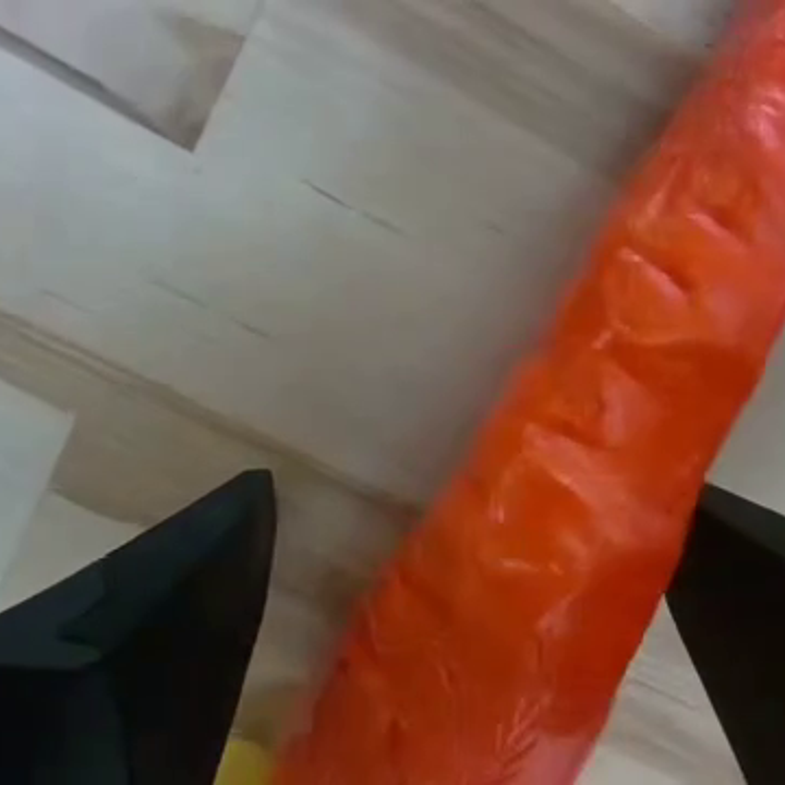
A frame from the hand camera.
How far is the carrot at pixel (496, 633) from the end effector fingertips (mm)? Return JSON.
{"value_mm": 33}
